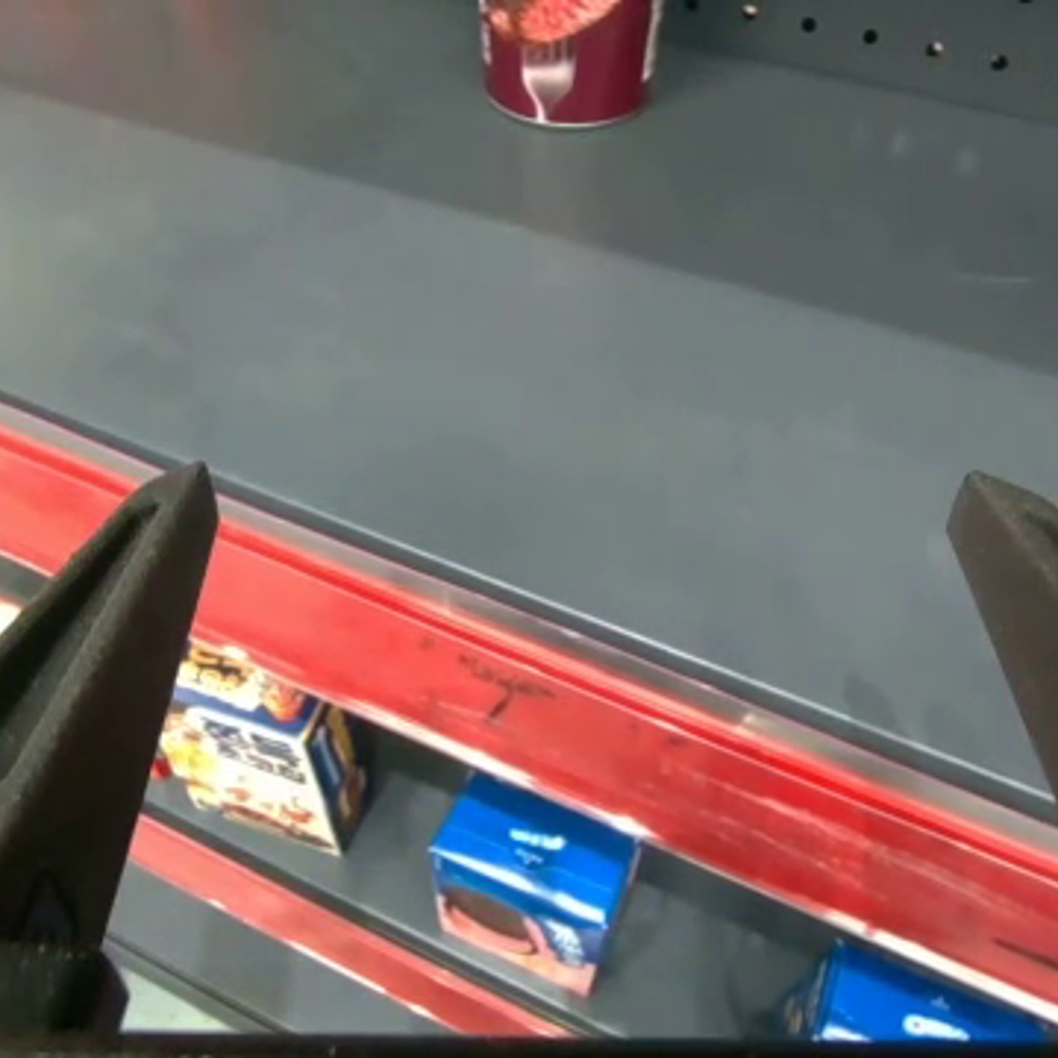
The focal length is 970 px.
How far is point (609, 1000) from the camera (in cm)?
55.1
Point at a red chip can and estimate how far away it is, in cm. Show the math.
Pixel: (568, 48)
Edges: (486, 63), (653, 63)
Size in the image = 653 - 486 = 167 px
Actual size ≈ 6.7 cm
Distance from the camera = focal length * actual size / size in the image = 970 * 6.7 / 167 = 38.9 cm
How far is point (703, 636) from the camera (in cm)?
24.7
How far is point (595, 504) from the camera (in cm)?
27.3
